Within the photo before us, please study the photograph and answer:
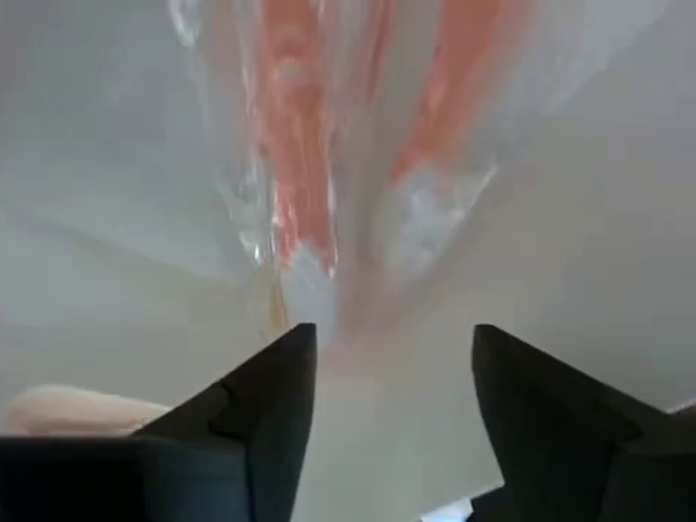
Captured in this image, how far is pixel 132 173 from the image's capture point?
0.427 feet

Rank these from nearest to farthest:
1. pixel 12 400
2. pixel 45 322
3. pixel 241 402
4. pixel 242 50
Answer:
pixel 241 402
pixel 242 50
pixel 45 322
pixel 12 400

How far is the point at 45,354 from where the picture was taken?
7.58 inches

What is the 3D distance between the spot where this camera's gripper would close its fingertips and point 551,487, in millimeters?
45

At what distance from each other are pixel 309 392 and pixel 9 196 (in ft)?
0.35

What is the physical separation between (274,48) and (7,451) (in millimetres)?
88

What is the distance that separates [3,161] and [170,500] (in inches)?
4.90

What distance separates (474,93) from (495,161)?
1.8cm

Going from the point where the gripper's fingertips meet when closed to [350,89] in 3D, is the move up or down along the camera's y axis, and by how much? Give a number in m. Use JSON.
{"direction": "up", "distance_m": 0.057}

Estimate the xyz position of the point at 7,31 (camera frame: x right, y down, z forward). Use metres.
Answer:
(-0.074, -0.050, 0.102)

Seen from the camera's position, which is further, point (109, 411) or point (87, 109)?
point (109, 411)

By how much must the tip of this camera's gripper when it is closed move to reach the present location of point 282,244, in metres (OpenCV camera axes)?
(-0.030, -0.024, 0.024)

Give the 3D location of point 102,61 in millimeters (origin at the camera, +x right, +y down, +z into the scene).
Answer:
(-57, -46, 108)

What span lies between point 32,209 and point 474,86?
0.13 metres

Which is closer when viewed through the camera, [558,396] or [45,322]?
[558,396]

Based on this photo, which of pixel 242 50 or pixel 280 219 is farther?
pixel 280 219

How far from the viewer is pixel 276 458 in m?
0.07

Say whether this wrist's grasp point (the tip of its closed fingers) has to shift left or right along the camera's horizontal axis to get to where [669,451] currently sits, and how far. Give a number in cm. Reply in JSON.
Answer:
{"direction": "right", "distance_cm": 2.4}

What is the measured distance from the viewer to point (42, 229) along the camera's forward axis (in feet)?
0.47

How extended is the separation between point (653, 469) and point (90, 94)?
13.1cm

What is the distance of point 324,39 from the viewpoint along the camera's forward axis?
9.7 cm

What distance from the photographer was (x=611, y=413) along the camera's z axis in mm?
64

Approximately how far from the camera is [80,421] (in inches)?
9.38

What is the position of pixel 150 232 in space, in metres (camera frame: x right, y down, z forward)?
(-0.061, -0.009, 0.145)

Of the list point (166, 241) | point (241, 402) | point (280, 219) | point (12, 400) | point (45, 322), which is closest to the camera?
point (241, 402)

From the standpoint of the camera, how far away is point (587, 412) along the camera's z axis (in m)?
0.07

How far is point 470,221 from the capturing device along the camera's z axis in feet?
0.40
